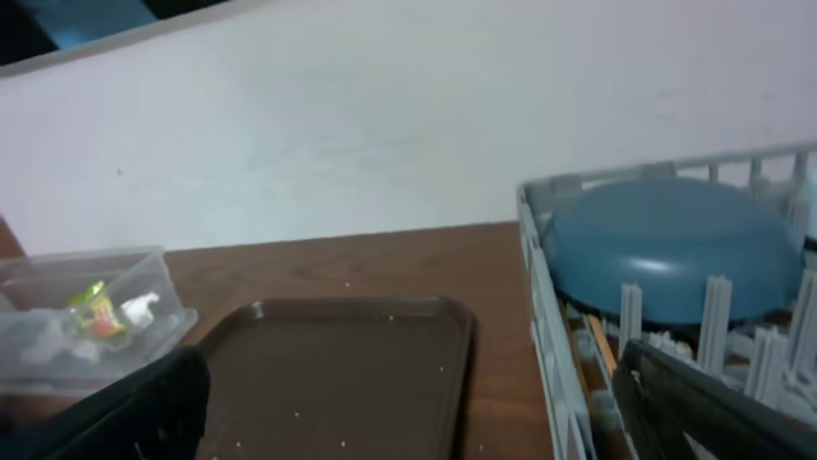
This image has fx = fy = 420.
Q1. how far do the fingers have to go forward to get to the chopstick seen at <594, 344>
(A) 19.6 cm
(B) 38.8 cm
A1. A

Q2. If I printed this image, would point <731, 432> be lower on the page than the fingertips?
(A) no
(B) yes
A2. B

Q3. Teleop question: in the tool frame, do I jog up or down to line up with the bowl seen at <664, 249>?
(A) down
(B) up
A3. A

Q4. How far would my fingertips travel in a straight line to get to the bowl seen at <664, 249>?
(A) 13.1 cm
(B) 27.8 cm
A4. B

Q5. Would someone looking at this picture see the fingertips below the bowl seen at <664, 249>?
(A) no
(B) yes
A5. B

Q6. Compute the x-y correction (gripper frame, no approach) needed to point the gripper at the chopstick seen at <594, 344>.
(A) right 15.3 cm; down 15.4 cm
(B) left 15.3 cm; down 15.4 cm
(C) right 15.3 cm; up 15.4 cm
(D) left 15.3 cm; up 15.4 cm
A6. A

